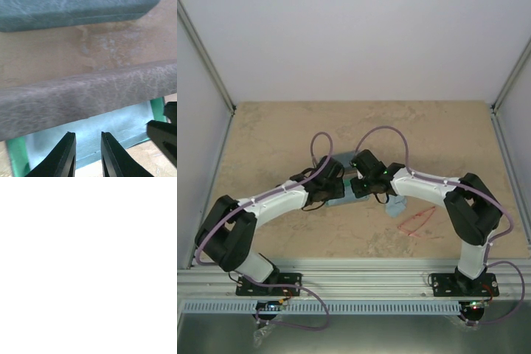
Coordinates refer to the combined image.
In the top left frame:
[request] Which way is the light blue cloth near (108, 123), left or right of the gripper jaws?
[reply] right
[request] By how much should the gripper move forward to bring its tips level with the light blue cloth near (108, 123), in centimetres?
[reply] 5.2 centimetres
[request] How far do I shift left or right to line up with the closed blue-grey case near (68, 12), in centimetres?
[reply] left: 1.7 centimetres
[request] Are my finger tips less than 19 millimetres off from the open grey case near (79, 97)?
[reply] no
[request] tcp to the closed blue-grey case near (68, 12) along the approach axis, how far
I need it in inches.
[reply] 2.4 inches
